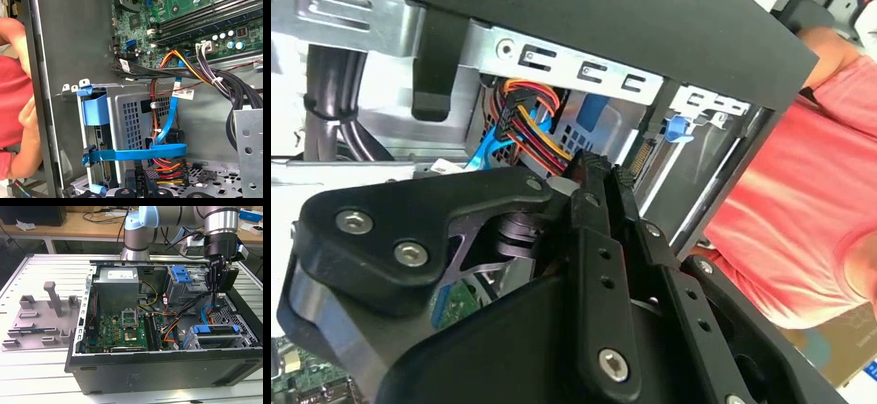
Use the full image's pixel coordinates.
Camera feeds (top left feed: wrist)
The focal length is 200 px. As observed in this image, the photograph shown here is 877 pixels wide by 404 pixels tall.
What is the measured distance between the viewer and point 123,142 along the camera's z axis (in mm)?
212

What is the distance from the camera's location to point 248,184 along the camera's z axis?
0.374 feet

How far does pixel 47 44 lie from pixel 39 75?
3.9 centimetres

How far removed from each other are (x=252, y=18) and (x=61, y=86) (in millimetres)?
232

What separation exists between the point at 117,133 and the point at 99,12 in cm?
22.9

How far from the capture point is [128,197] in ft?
0.348

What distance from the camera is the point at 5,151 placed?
2.210 ft

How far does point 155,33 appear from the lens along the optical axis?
297mm

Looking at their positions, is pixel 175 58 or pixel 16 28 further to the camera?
pixel 16 28

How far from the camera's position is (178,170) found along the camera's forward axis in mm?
185

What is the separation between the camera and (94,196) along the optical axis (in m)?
0.108

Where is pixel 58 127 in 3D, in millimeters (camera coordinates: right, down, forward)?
(-88, 35, 240)

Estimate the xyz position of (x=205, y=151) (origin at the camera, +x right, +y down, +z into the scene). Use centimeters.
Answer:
(10.9, 7.8, 29.5)

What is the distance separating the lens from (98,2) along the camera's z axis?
0.334 meters

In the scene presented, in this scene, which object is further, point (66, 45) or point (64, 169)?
point (66, 45)

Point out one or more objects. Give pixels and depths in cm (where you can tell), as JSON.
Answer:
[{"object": "blue data cable", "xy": [168, 123]}, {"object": "blue bracket", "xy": [98, 110], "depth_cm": 19.8}]

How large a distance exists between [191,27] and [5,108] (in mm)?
646

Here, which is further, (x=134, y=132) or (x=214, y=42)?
(x=214, y=42)
